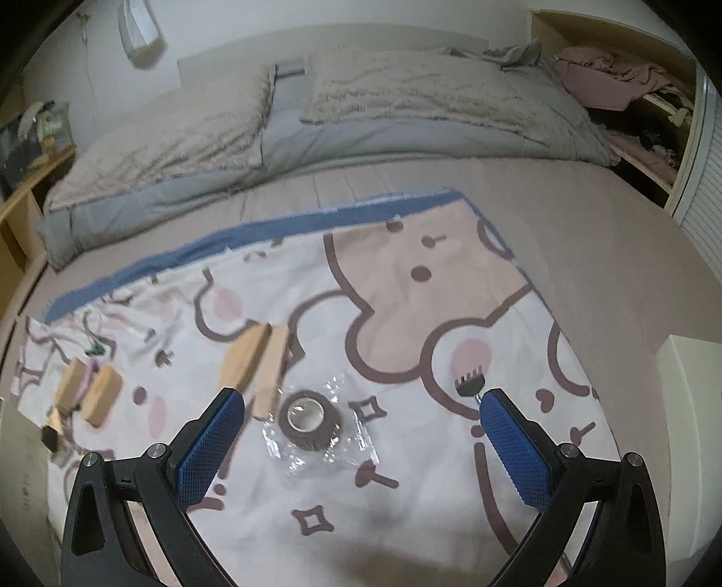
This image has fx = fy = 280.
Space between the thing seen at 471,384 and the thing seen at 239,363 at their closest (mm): 185
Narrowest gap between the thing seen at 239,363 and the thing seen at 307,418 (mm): 54
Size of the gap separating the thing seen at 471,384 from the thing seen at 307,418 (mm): 105
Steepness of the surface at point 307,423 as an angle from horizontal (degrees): 1
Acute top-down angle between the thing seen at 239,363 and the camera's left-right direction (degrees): 75
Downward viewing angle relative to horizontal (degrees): 48
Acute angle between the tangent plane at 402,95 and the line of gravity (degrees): 32
